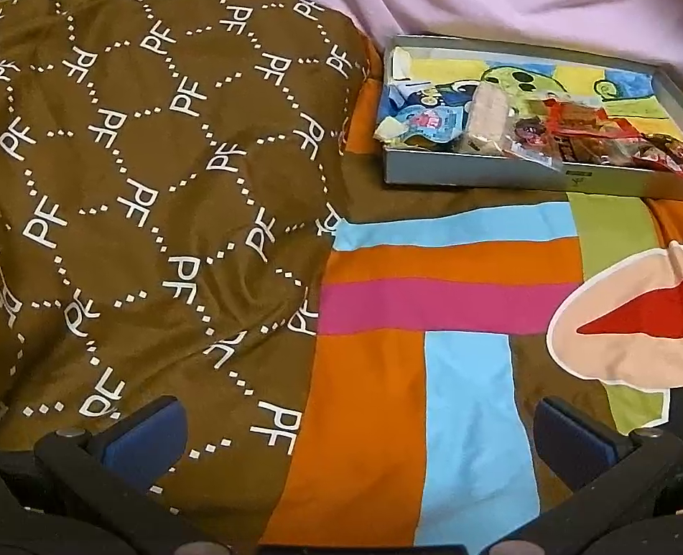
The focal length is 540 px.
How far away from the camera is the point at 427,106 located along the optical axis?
0.495 meters

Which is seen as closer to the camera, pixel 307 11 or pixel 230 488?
pixel 230 488

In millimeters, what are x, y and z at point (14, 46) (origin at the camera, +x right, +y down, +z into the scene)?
(-275, -191, 358)

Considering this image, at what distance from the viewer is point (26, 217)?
0.317m

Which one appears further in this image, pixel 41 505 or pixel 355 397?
pixel 355 397

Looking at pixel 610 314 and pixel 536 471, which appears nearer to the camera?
pixel 536 471

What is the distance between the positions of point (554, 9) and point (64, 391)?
638 millimetres

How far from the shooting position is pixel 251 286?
1.140 ft

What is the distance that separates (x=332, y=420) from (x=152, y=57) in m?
0.326

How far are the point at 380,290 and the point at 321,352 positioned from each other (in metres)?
0.066

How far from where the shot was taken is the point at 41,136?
34.5 centimetres

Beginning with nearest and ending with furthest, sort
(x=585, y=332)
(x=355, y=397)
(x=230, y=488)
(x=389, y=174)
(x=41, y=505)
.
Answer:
(x=41, y=505)
(x=230, y=488)
(x=355, y=397)
(x=585, y=332)
(x=389, y=174)

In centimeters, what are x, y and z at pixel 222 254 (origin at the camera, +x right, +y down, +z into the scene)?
(-7.9, -1.5, 35.2)

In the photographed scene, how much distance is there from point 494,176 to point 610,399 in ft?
0.694

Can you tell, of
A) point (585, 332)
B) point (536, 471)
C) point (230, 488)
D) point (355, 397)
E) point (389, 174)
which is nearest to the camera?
point (230, 488)

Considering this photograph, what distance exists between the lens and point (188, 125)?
402 mm

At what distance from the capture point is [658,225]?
0.413m

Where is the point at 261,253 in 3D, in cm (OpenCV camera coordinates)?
(-5.5, -1.7, 36.4)

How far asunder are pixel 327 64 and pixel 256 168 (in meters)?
0.137

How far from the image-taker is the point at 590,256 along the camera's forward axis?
1.295ft

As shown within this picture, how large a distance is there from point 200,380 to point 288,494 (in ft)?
0.274

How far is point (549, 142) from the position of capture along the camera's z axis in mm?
420

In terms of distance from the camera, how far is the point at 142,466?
0.362ft
